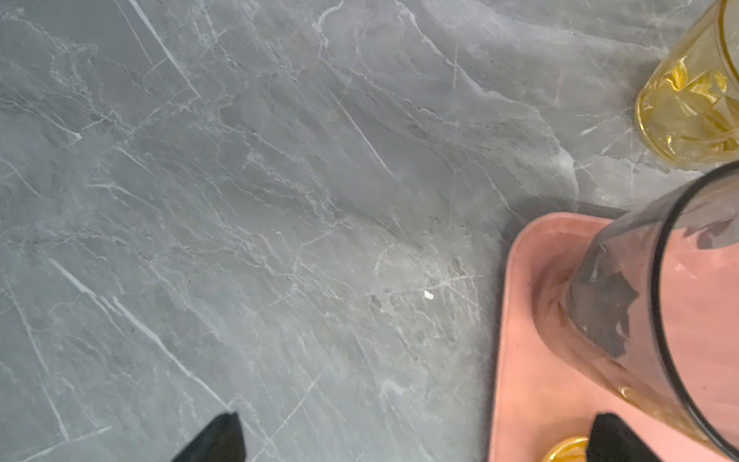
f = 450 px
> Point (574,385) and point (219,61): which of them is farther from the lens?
point (219,61)
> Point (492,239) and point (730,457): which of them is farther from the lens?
point (492,239)
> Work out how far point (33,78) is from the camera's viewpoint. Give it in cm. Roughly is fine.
29 cm
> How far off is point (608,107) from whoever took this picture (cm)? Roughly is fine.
27 cm
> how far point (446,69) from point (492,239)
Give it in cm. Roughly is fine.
11 cm
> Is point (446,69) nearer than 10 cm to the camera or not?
no
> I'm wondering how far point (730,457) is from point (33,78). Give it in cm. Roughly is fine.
37 cm
